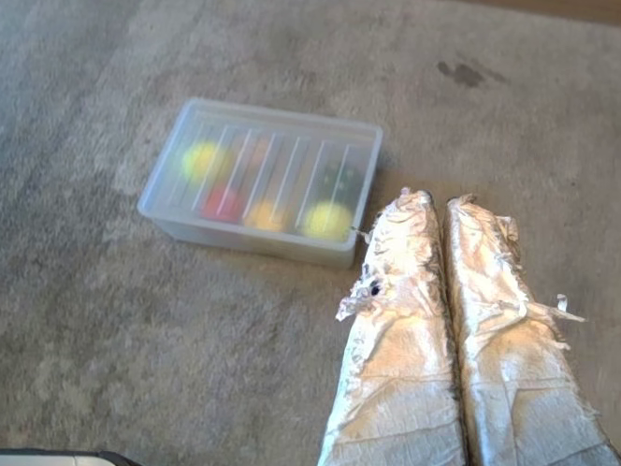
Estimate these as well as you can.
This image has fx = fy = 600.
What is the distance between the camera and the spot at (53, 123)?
960 millimeters

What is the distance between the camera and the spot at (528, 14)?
953 millimeters

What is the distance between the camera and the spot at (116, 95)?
970 millimeters

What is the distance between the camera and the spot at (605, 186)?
783 millimeters

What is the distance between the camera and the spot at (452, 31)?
951 millimeters

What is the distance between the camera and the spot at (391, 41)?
955 millimeters

